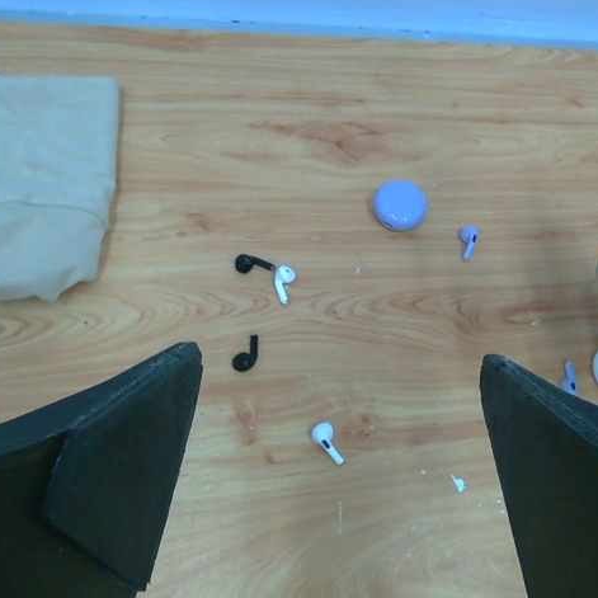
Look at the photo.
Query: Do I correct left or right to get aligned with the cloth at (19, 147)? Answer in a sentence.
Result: To grasp the cloth at (19, 147), the jaws have to slide left.
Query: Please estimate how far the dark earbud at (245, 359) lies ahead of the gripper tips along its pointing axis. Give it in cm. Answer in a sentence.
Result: Counting only the direction the gripper points, the dark earbud at (245, 359) is ahead of the jaw tips by 12.8 centimetres.
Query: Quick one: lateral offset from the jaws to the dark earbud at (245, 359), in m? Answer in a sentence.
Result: The lateral shift required before the jaws line up with the dark earbud at (245, 359) is 0.075 metres to the left.
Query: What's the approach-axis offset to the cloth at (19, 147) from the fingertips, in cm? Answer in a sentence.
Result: Measured along the approach axis, the fingertips are short of the cloth at (19, 147) by 27.7 centimetres.
